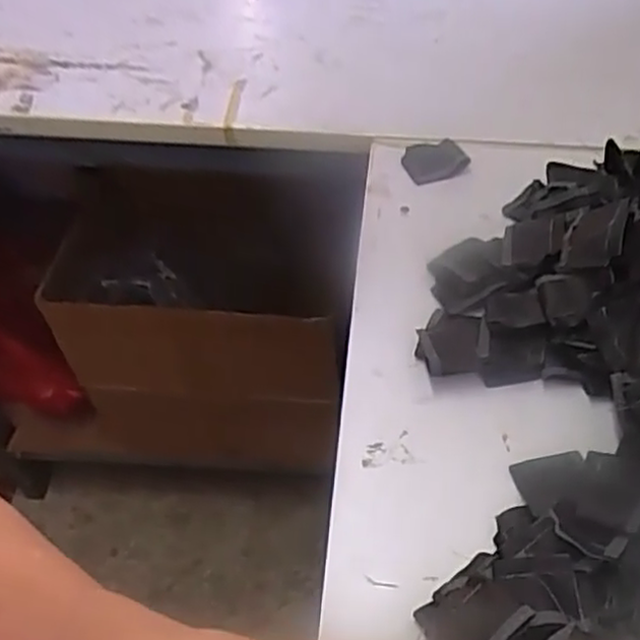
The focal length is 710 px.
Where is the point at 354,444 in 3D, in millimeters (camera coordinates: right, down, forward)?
(24, 84, 465)

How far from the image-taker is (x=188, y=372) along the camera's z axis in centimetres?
105.0

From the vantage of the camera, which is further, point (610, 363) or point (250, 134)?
point (250, 134)

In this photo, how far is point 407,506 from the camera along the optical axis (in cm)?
43.2

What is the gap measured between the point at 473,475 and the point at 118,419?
0.901 meters

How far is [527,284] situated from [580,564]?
0.234 metres

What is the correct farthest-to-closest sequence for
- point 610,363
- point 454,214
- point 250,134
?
point 250,134 > point 454,214 > point 610,363

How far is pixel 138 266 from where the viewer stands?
1.097 metres

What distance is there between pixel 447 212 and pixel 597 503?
0.315m

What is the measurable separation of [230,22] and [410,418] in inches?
23.61

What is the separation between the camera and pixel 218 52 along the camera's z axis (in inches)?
34.08

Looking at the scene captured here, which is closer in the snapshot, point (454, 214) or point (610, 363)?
point (610, 363)

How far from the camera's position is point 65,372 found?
1.228 metres

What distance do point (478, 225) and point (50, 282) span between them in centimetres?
63.6

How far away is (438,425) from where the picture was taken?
47.0 cm

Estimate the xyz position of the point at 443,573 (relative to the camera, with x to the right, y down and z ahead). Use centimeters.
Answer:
(7.3, 15.0, 39.6)

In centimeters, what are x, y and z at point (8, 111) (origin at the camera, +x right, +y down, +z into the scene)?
(-28.1, -18.1, 79.4)

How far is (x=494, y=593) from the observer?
0.348m

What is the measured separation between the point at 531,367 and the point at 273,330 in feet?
1.682

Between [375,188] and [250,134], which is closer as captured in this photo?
[375,188]

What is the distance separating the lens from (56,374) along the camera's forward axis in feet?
4.019

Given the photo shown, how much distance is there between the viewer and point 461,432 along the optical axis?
18.26 inches

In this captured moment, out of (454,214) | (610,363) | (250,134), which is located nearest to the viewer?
(610,363)
